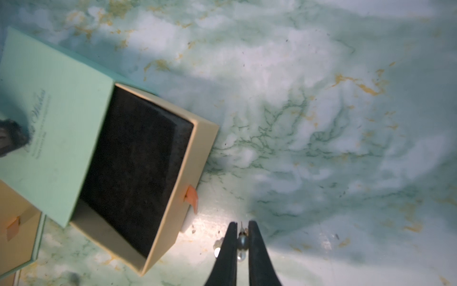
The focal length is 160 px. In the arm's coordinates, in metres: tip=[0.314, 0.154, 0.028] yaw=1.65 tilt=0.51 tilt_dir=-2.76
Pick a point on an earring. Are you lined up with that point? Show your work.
Earring: at (242, 241)
Going straight down, the gripper lands at: (241, 219)
Gap right in the image ≈ 0.005 m
Gap up in the image ≈ 0.004 m
Image right, in the arm's axes = (cos(yaw), sin(yaw)) = (cos(1.65), sin(1.65)) = (-0.079, 0.997)
Image up, in the arm's axes = (-sin(yaw), cos(yaw)) = (-0.997, -0.079)
Move = gap right × image right + gap up × image up = 0.005 × (-0.079, 0.997) + 0.004 × (-0.997, -0.079) = (-0.004, 0.005) m
Goal = tip + move = (0.314, 0.154) + (-0.004, 0.005) = (0.310, 0.159) m
Length of the move = √((-0.004)² + 0.005²) = 0.006 m
Lined up (within 0.02 m)? 0.006 < 0.02, so yes
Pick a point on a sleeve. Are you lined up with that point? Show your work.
Sleeve: at (56, 118)
Going straight down, the gripper lands at: (241, 219)
Gap right in the image ≈ -0.108 m
Gap up in the image ≈ 0.062 m
Image right, in the arm's axes = (cos(yaw), sin(yaw)) = (cos(1.65), sin(1.65)) = (-0.079, 0.997)
Image up, in the arm's axes = (-sin(yaw), cos(yaw)) = (-0.997, -0.079)
Move = gap right × image right + gap up × image up = -0.108 × (-0.079, 0.997) + 0.062 × (-0.997, -0.079) = (-0.053, -0.113) m
Goal = tip + move = (0.314, 0.154) + (-0.053, -0.113) = (0.261, 0.041) m
Length of the move = √((-0.053)² + (-0.113)²) = 0.125 m
Lined up (within 0.02 m)? 0.125 ≥ 0.02, so no
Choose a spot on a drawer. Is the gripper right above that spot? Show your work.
Drawer: at (198, 148)
Going straight down, the gripper lands at: (241, 219)
Gap right in the image ≈ -0.021 m
Gap up in the image ≈ 0.046 m
Image right, in the arm's axes = (cos(yaw), sin(yaw)) = (cos(1.65), sin(1.65)) = (-0.079, 0.997)
Image up, in the arm's axes = (-sin(yaw), cos(yaw)) = (-0.997, -0.079)
Move = gap right × image right + gap up × image up = -0.021 × (-0.079, 0.997) + 0.046 × (-0.997, -0.079) = (-0.044, -0.025) m
Goal = tip + move = (0.314, 0.154) + (-0.044, -0.025) = (0.270, 0.129) m
Length of the move = √((-0.044)² + (-0.025)²) = 0.051 m
Lined up (within 0.02 m)? 0.051 ≥ 0.02, so no
